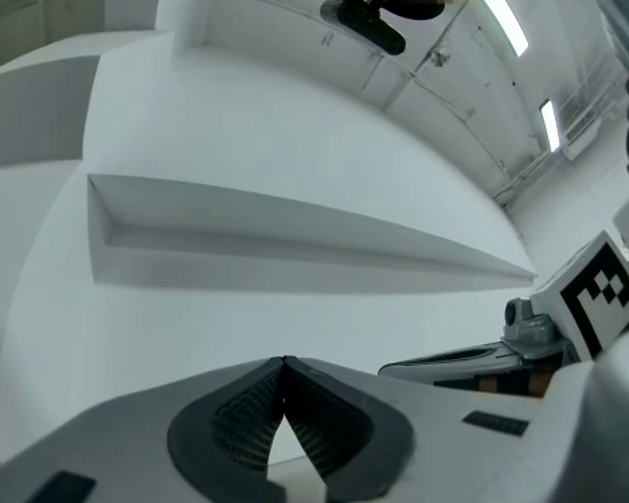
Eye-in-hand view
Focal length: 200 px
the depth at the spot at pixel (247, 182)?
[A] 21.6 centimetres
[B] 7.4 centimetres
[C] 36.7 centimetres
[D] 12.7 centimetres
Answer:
C
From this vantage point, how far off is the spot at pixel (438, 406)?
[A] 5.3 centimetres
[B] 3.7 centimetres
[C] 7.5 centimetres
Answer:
A
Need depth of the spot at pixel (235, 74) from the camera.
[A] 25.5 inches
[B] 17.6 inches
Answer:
A
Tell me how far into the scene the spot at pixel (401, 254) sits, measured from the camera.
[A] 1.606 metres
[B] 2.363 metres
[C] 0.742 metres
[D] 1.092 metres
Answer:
C
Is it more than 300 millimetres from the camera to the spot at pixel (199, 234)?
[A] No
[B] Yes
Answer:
B
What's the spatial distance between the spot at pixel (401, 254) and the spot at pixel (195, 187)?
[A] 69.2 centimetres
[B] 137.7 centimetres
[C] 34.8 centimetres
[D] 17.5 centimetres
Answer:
A
